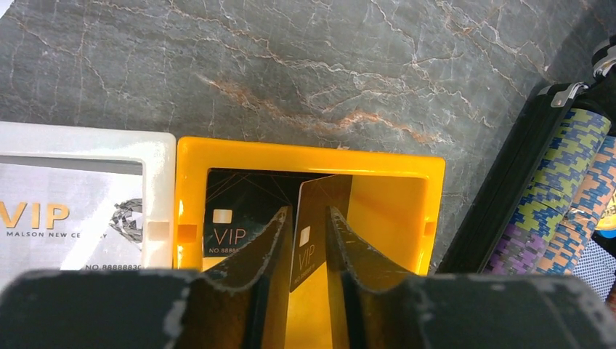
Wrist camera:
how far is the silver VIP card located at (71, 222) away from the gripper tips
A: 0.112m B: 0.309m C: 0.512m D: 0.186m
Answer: A
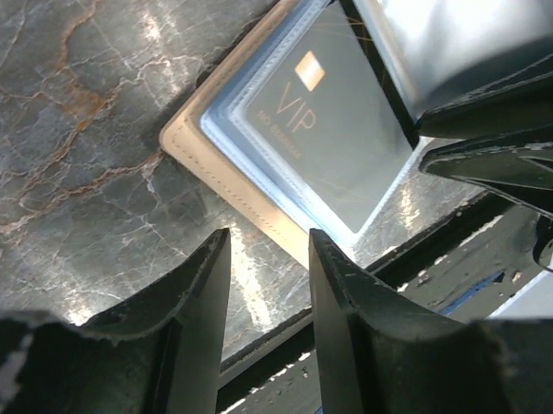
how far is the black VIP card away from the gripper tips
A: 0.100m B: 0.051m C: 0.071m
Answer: B
